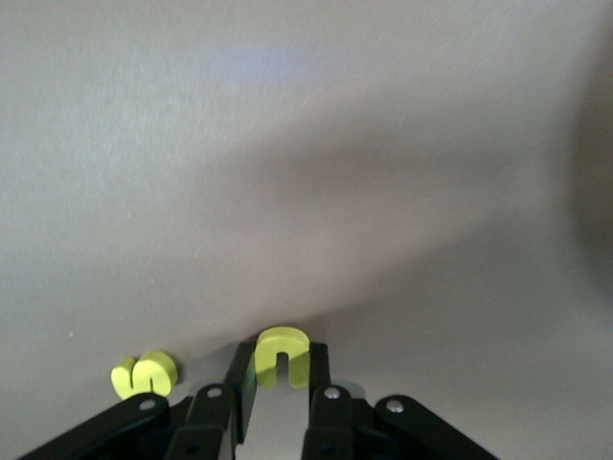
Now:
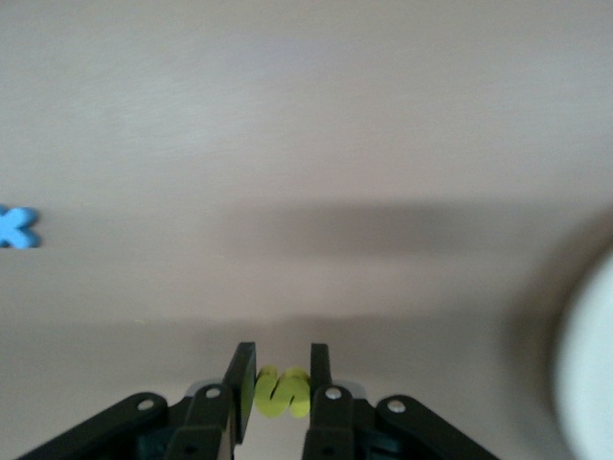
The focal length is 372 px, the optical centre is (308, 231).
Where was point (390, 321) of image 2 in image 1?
[393, 227]
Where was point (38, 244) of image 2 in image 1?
out of view
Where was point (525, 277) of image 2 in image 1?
[567, 98]
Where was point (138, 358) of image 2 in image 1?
[90, 381]
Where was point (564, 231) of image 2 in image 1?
[612, 2]
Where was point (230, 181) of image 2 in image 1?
[103, 107]
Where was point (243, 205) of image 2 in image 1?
[135, 134]
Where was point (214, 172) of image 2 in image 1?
[77, 101]
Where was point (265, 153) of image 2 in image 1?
[134, 49]
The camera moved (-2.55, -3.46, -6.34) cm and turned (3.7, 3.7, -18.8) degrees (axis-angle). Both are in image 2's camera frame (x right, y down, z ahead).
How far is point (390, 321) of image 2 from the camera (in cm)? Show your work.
Match in image 1: (393, 227)
Lens distortion: small
With the camera's turn undone = (393, 227) rotated by (-3.7, -3.7, 18.8) degrees = (362, 274)
Disparity in y = 274 - 321 = -47 px
Pixels from centre = 274 - 231 = 43 px
Depth = (focal length × move down - pixels from centre × move ahead) / disparity = (372 × (-3.46) - 43 × (-6.34)) / (-47) = (-1287.12 - (-272.62)) / (-47) = -1014.5 / (-47) = 21.6 cm
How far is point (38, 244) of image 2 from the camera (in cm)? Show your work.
Match in image 1: out of view, so can't triangulate
Depth ≈ 20.5 cm
